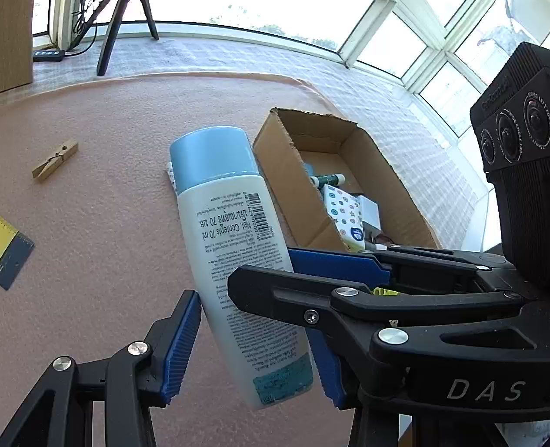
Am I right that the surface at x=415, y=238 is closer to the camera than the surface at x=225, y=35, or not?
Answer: Yes
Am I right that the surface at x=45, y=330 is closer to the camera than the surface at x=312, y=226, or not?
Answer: Yes
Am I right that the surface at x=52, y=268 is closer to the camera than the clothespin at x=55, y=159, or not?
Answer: Yes
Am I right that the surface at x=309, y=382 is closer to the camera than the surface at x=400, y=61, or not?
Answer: Yes
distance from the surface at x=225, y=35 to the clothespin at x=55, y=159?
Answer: Roughly 51.6 cm in a straight line.
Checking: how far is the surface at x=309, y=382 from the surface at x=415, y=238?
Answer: Estimated: 28.2 cm.
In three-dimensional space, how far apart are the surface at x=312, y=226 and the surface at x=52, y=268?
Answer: Straight line: 23.4 cm.
